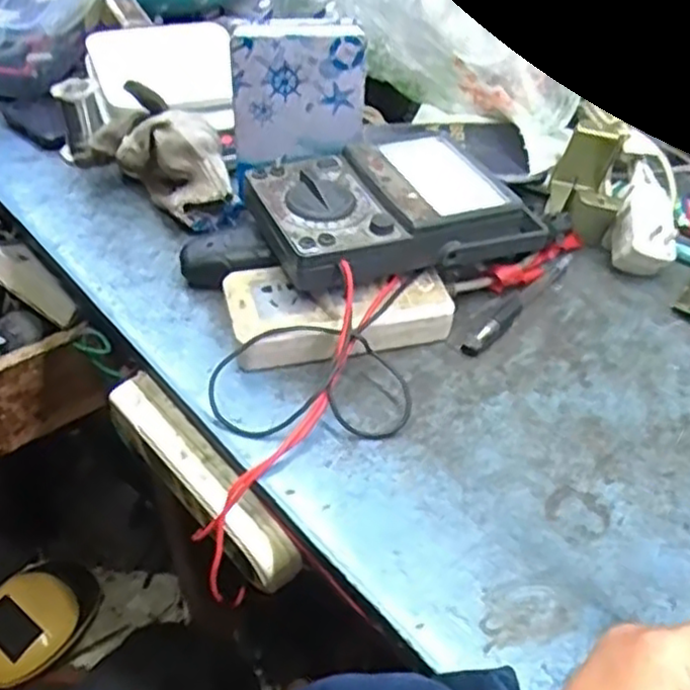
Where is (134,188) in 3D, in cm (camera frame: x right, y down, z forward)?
(-18.2, -13.5, 64.2)

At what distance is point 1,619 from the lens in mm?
1065

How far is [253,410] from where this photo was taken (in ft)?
1.547

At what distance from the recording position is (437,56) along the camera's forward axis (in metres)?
0.608

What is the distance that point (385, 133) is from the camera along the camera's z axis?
0.665m

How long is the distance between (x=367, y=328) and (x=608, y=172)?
279mm

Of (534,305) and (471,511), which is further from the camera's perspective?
(534,305)

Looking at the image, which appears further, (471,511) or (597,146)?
(597,146)

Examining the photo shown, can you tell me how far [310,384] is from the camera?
484mm

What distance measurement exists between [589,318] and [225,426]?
10.80 inches

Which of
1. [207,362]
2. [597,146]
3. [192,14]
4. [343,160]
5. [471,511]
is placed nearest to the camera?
[471,511]

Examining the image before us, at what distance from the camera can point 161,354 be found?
0.508m

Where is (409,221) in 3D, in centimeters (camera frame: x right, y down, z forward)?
(4.1, -8.0, 47.8)

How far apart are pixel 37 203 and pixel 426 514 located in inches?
16.47

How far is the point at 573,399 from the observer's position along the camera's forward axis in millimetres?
488

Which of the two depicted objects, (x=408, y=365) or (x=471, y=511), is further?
(x=408, y=365)

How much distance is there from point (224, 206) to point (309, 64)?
0.430 feet

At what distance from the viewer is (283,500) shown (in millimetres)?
429

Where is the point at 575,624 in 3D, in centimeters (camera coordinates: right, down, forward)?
(11.8, 14.3, 38.1)

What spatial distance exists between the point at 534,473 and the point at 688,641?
6.42 inches

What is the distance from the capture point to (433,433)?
46.3 cm

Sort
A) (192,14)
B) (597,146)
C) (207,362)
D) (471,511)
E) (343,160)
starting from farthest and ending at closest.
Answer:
(192,14)
(597,146)
(343,160)
(207,362)
(471,511)

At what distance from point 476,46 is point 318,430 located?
0.318 m
